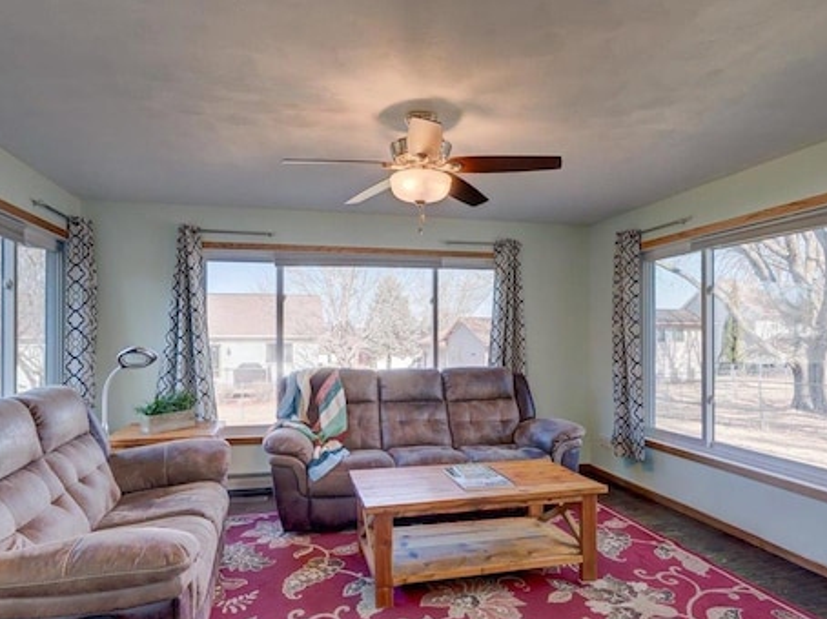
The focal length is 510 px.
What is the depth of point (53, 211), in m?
3.48
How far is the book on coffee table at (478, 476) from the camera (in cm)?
290.2
